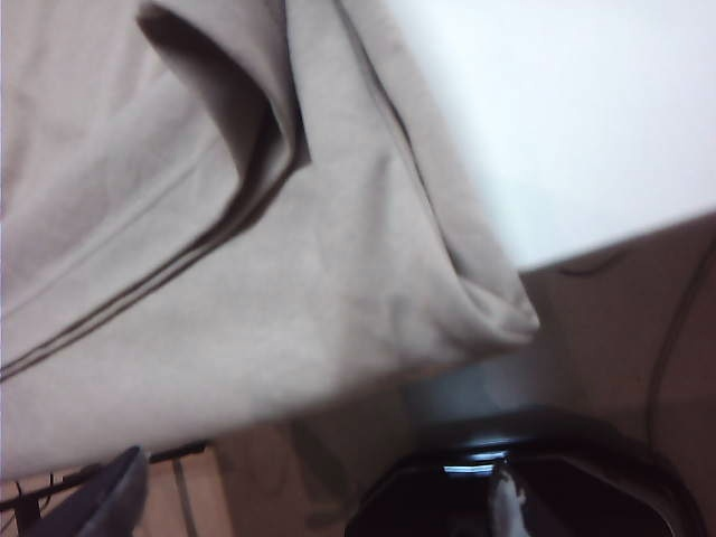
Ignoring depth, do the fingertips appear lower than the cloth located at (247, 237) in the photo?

yes

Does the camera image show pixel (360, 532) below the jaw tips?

yes

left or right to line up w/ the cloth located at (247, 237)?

left

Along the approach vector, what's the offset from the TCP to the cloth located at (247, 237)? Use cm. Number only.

7.4

